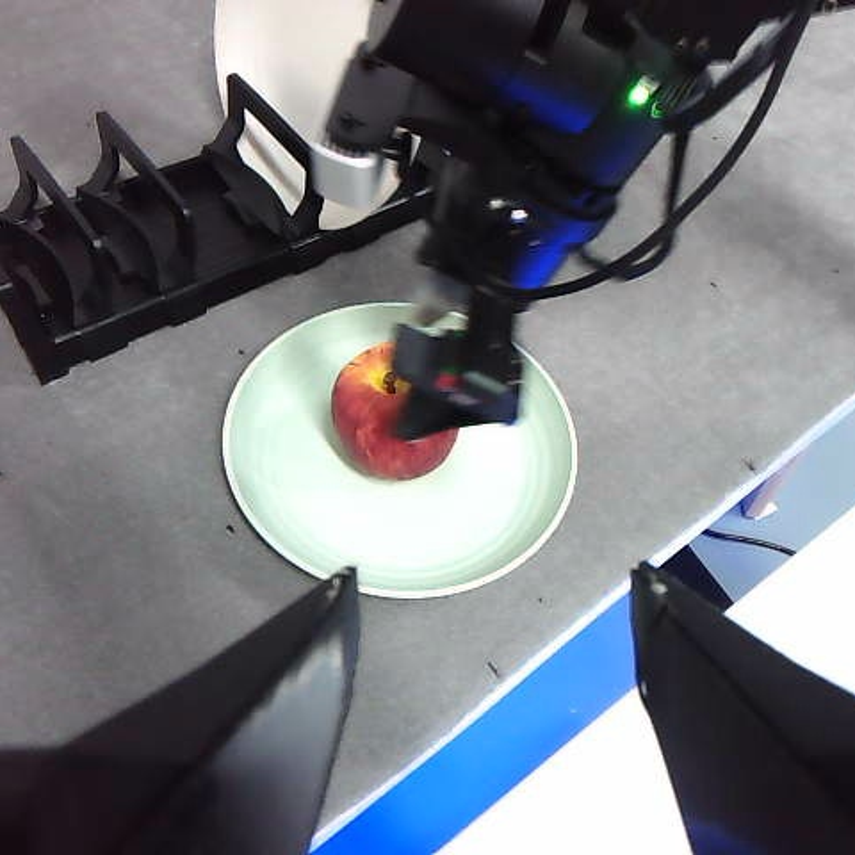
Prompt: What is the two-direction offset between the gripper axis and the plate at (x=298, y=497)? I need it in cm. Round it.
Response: Left: 11 cm and down: 12 cm.

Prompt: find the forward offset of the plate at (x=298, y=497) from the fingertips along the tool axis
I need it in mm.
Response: 290 mm.

